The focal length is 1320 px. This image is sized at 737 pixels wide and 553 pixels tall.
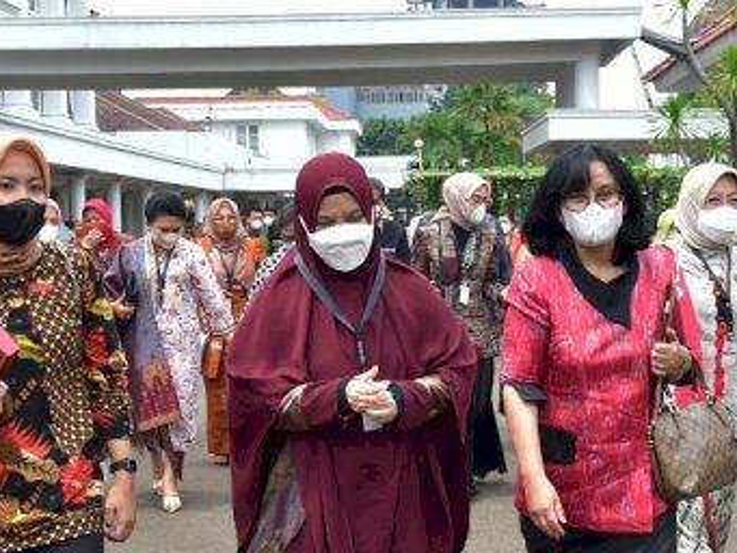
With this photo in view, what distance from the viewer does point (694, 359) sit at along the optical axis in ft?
12.8

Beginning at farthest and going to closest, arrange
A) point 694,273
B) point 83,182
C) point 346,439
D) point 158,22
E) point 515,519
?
point 83,182 > point 158,22 > point 515,519 > point 694,273 > point 346,439

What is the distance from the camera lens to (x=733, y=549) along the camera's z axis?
6391mm

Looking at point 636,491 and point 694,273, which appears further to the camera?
point 694,273

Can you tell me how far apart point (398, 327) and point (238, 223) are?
20.2 feet

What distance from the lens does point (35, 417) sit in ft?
10.6

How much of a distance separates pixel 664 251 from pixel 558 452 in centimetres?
70

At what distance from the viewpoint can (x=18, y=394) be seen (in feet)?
10.5

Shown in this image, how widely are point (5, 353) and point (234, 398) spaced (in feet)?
2.63

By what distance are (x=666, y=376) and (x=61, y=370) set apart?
1.71 m

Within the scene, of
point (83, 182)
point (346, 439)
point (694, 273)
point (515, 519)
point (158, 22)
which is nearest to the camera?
point (346, 439)

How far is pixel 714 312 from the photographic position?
4.64 meters

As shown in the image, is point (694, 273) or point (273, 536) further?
point (694, 273)

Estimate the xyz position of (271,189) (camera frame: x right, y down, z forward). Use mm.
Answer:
(-3972, -3567, 54044)

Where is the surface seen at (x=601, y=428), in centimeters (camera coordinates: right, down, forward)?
(67, 43, 375)

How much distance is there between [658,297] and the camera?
386cm

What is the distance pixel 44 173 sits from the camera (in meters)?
3.32

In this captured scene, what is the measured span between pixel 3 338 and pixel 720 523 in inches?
109

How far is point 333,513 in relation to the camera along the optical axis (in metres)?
3.50

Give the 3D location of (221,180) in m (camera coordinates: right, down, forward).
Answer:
(-5.64, -3.68, 50.80)

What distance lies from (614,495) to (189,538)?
3.58 meters

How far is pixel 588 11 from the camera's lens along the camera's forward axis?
853 inches

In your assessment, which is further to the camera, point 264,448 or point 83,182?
point 83,182
